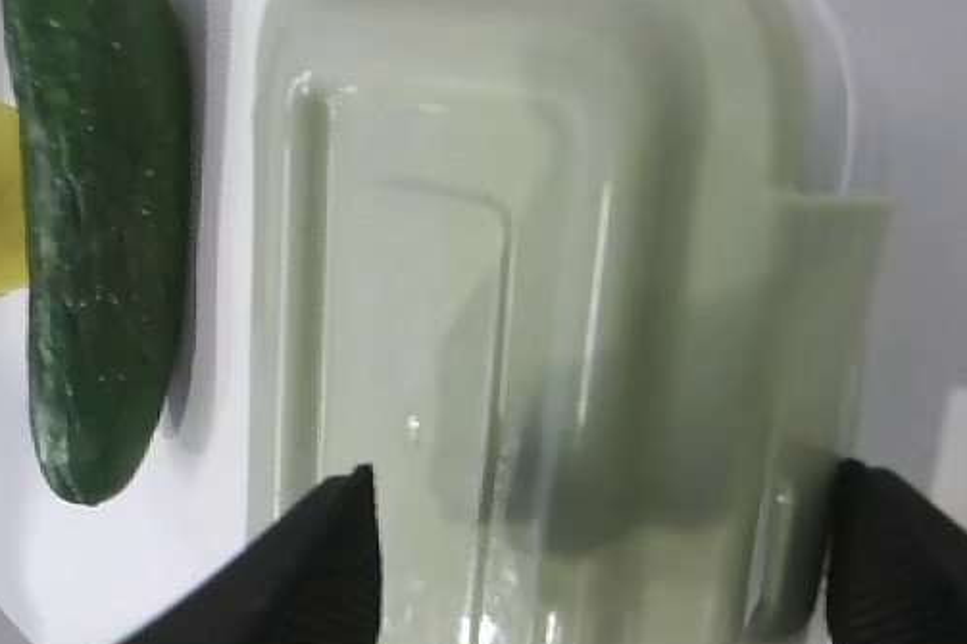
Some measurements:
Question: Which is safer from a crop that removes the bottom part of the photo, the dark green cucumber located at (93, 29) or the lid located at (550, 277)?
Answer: the dark green cucumber

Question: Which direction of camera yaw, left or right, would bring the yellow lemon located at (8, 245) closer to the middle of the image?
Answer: left

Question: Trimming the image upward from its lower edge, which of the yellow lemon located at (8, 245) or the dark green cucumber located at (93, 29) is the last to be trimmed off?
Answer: the dark green cucumber

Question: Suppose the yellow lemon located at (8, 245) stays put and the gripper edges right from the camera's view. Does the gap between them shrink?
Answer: no

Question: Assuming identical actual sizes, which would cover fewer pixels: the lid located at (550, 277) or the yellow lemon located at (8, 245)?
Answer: the yellow lemon

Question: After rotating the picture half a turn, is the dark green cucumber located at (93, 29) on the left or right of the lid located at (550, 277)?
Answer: right

